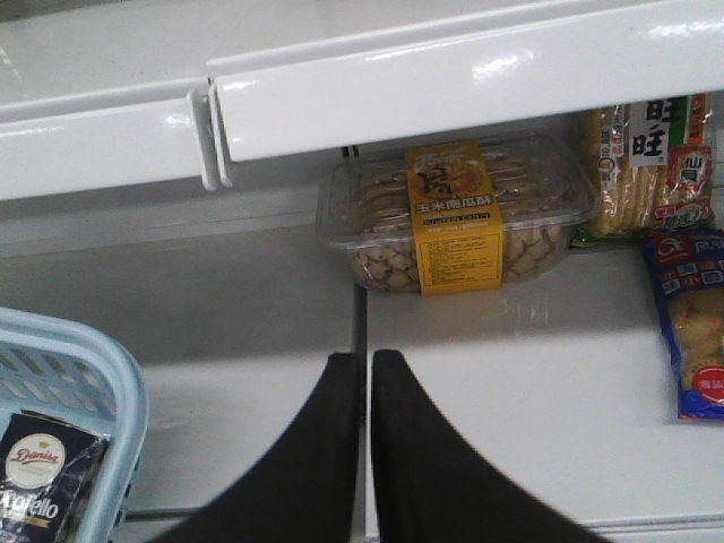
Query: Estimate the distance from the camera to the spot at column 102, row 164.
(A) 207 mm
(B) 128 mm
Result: A
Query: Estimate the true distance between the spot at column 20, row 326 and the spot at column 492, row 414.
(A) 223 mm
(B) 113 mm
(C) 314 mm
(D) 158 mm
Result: C
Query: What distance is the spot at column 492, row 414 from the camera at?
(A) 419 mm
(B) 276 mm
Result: A
